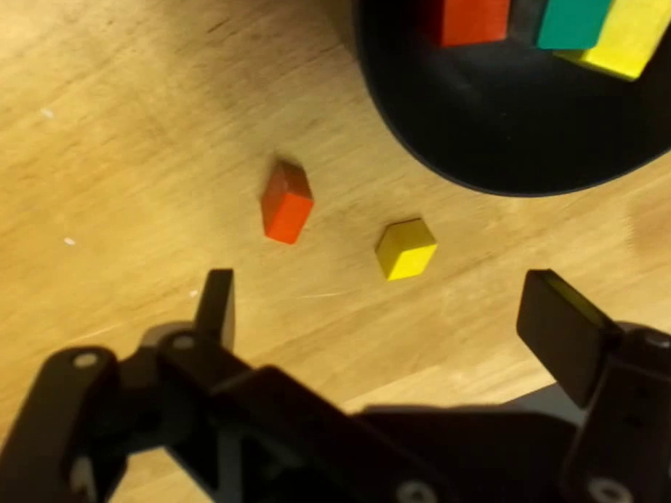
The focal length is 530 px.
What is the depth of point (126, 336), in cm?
33.7
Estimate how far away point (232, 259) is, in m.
0.313
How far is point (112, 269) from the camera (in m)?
0.308
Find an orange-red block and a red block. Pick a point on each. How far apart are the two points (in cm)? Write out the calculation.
Orange-red block: at (287, 204), depth ~ 25.8 cm
Red block: at (475, 13), depth ~ 21.0 cm
Difference across the image ~ 10.3 cm
Depth difference = 25.8 - 21.0 = 4.8 cm
Distance = sqrt(difference across the image**2 + depth difference**2) = sqrt(10.3**2 + 4.8**2) = 11.4 cm
